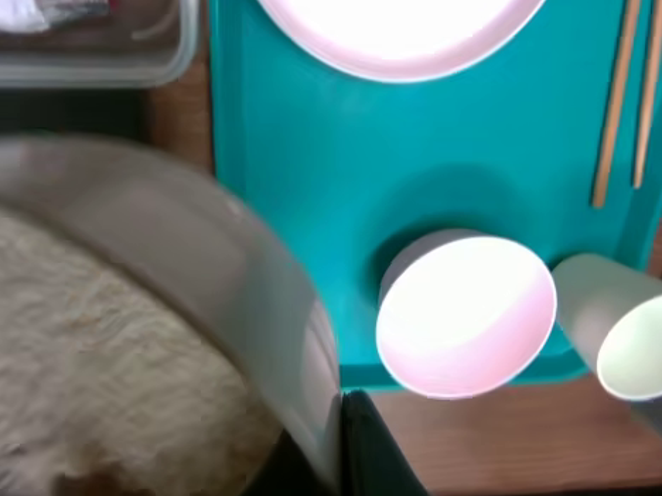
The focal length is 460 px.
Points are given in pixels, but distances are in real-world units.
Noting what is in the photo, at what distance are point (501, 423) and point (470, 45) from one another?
311 mm

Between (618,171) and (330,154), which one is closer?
(330,154)

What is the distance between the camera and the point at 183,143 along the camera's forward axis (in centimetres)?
27.7

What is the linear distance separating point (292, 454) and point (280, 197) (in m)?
0.24

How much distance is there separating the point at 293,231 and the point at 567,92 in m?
0.20

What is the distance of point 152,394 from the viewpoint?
112 mm

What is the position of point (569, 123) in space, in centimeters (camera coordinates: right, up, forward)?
(15.7, 8.2, 29.9)

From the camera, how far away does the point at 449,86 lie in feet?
0.93

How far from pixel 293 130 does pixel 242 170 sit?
40 mm

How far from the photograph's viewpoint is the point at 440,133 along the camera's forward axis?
293 millimetres

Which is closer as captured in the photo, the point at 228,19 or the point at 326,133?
the point at 228,19

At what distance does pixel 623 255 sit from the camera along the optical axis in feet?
1.10

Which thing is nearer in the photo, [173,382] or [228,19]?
[173,382]

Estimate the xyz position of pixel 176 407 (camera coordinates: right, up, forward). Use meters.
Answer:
(-0.038, -0.039, 0.113)

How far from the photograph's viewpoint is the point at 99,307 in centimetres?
10.3

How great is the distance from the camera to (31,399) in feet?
0.37

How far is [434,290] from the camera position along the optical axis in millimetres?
325

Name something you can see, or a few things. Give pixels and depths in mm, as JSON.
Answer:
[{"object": "tub", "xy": [41, 65], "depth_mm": 232}]
